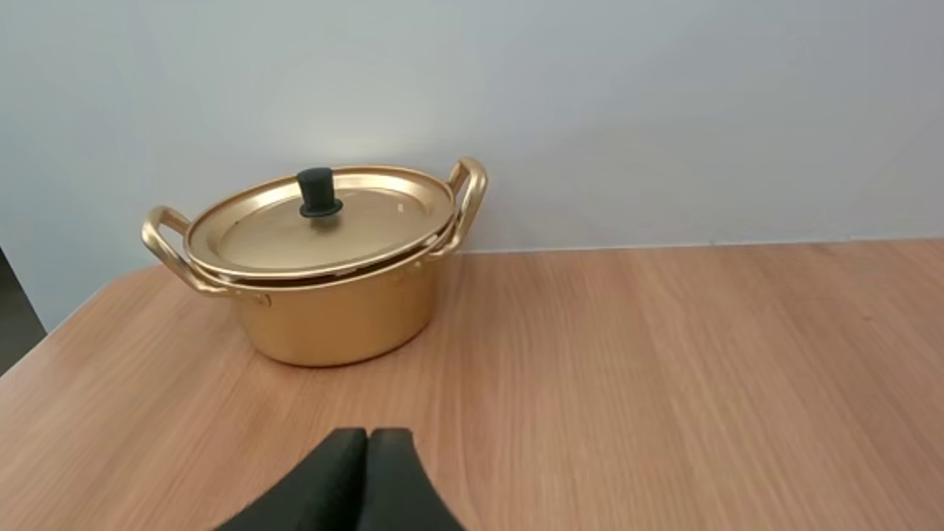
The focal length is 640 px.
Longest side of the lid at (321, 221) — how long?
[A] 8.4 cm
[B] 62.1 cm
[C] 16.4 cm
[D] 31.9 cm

C

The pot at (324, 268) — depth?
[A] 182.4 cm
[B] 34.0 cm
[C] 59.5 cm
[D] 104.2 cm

B

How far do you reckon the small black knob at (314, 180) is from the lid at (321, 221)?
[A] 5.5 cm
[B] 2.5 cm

B

